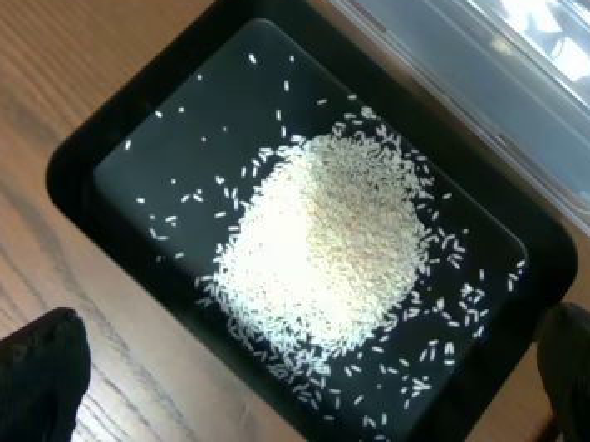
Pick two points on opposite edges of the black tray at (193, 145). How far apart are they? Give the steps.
Actual size ≈ 28.4 cm
Edges: (142, 70), (497, 389)
Size in pixels = √((497 − 142)² + (389 − 70)²) = 477 px
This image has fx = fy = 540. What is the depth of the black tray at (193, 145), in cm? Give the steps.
Distance = focal length × actual size ÷ size in pixels = 540 × 28.4 ÷ 477 = 32.2 cm
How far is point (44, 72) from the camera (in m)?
0.346
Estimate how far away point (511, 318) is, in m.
0.341
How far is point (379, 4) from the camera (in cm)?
36.0
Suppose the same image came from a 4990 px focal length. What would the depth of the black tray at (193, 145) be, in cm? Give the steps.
Distance = focal length × actual size ÷ size in pixels = 4990 × 28.4 ÷ 477 = 297.1 cm
